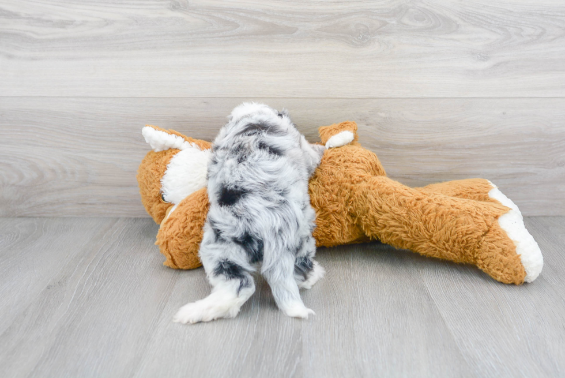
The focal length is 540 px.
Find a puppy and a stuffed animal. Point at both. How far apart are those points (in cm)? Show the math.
Puppy: at (257, 215), depth: about 59.8 cm
Stuffed animal: at (347, 205), depth: about 71.4 cm
Difference in the image plane: about 11.5 cm
Depth difference = 71.4 - 59.8 = 11.6 cm
Total distance = sqrt(difference in the image plane^2 + depth difference^2) = sqrt(11.5^2 + 11.6^2) = 16.3 cm
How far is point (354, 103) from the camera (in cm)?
79.7
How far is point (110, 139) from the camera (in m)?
0.824
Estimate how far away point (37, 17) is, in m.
0.777
